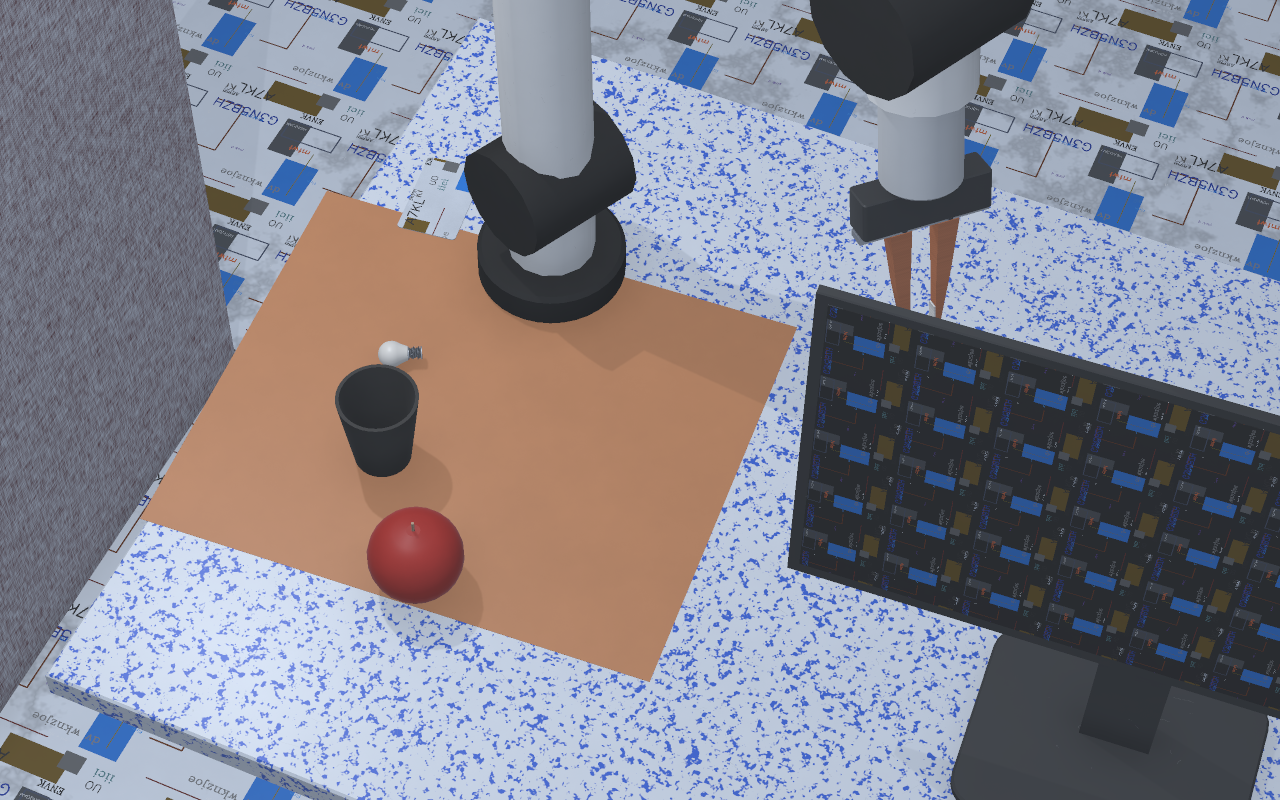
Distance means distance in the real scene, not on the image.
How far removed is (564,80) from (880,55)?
1.565 feet

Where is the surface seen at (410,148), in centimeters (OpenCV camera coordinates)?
(-20.7, -22.7, 245.0)

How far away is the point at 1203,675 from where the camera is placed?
6.412ft

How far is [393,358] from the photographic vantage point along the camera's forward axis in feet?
7.505

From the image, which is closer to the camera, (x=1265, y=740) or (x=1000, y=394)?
(x=1000, y=394)

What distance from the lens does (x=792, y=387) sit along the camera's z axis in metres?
2.297

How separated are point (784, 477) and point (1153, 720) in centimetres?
37.8

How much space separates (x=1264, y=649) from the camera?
1903mm

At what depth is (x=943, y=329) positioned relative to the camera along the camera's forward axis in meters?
1.754

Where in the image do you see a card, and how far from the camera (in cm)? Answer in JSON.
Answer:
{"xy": [438, 200], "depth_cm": 241.3}

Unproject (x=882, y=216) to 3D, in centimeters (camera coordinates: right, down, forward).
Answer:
(16.3, -12.3, 181.8)

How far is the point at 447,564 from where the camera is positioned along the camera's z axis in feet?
6.964

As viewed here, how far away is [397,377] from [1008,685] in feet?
1.802

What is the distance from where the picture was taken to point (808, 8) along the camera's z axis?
3.583 metres

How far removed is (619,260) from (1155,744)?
0.617m

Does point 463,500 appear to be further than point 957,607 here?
Yes

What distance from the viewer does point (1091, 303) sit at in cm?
235.5

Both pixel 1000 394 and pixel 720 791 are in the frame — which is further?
pixel 720 791
